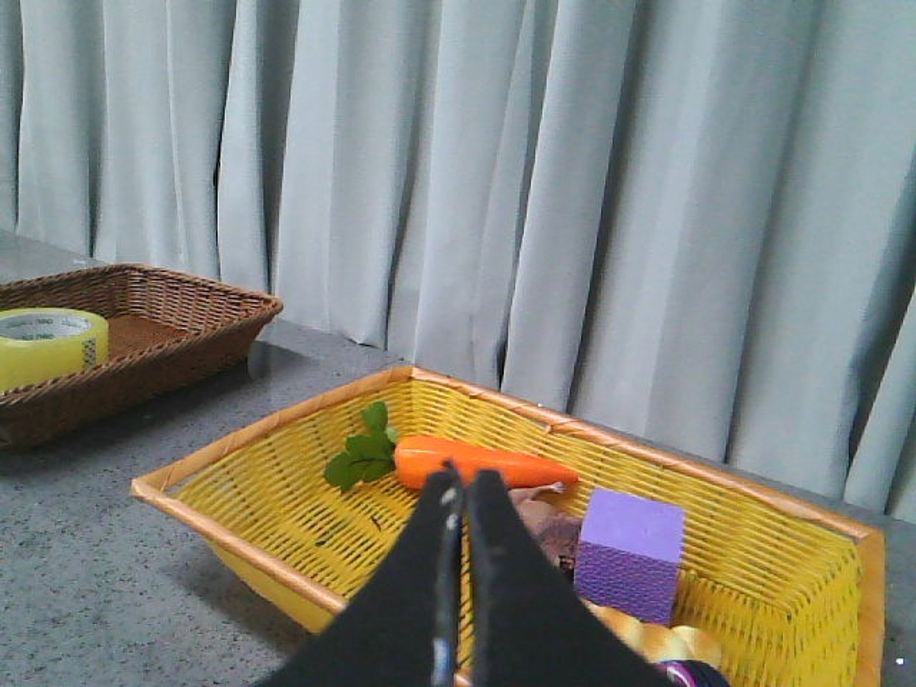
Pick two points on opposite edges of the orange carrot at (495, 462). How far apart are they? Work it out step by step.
True size ≈ 12.3 cm
Endpoints: (395, 462), (556, 462)
Apparent size = 556 - 395 = 161 px
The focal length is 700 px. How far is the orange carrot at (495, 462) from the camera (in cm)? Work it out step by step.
Distance from the camera = focal length × true size / apparent size = 700 × 12.3 / 161 = 53.5 cm
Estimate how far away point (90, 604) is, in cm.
40.5
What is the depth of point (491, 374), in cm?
77.5
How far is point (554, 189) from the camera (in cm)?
68.6
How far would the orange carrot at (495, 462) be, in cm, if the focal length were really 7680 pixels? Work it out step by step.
Distance from the camera = focal length × true size / apparent size = 7680 × 12.3 / 161 = 586.7 cm
